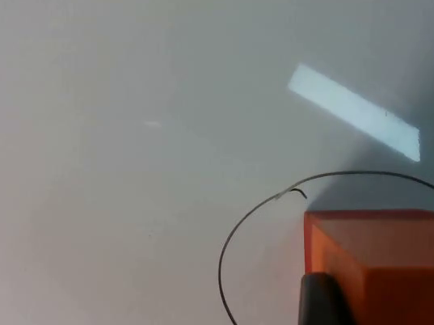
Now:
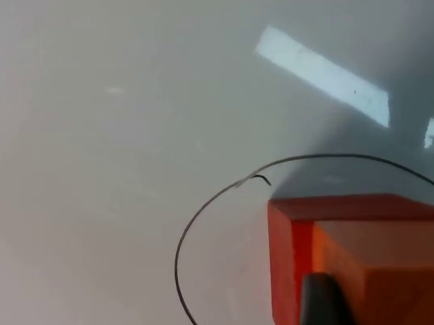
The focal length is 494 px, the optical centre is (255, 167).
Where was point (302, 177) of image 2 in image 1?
[336, 192]
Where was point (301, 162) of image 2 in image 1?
[335, 179]
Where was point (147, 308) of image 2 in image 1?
[192, 307]
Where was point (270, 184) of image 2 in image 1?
[306, 197]
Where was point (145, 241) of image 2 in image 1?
[192, 245]
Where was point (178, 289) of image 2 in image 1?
[221, 291]
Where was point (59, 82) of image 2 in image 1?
[124, 103]
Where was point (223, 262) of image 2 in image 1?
[262, 267]
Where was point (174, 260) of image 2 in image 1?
[218, 264]
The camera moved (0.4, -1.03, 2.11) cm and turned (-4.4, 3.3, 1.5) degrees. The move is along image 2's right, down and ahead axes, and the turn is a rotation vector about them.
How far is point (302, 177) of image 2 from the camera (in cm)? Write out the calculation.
In image 1: (336, 192)
Lens distortion: small
With the camera's turn undone = (336, 192) rotated by (4.4, -3.3, -1.5) degrees = (307, 152)
Shift in y = 152 - 177 = -25 px
Pixels from centre = 152 - 167 = -15 px
Depth = (focal length × move down - pixels from centre × move ahead) / shift = (494 × (-1.03) - (-15) × 2.11) / (-25) = (-508.82 - (-31.65)) / (-25) = -477.17 / (-25) = 19.1 cm
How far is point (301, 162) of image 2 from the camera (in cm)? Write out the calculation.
In image 1: (335, 179)
Lens distortion: small
With the camera's turn undone = (335, 179) rotated by (4.4, -3.3, -1.5) degrees = (306, 139)
Shift in y = 139 - 162 = -23 px
Pixels from centre = 139 - 167 = -28 px
Depth = (focal length × move down - pixels from centre × move ahead) / shift = (494 × (-1.03) - (-28) × 2.11) / (-23) = (-508.82 - (-59.08)) / (-23) = -449.74 / (-23) = 19.6 cm
